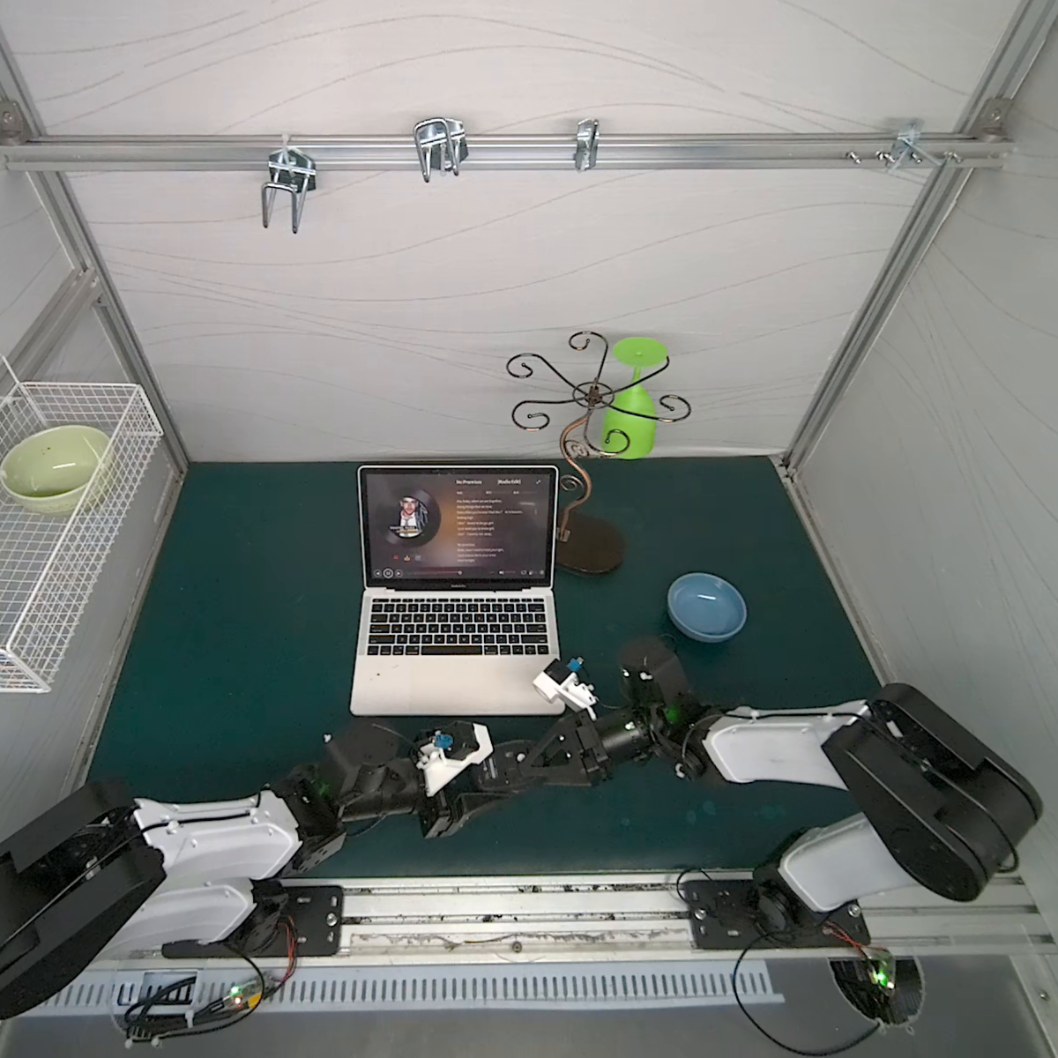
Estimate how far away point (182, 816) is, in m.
0.51
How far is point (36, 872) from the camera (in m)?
0.45
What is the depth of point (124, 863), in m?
0.44
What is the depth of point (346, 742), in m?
0.64
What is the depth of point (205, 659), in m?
0.97
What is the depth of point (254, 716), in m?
0.91
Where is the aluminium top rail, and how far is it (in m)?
(15, 149), 0.780 m
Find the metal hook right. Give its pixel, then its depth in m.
(911, 130), 0.780 m
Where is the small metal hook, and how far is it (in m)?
(585, 153), 0.796 m
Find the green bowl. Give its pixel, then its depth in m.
(47, 469), 0.746 m
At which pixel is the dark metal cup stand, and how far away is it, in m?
(588, 545), 1.073 m
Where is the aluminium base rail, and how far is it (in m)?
(473, 920), 0.764 m
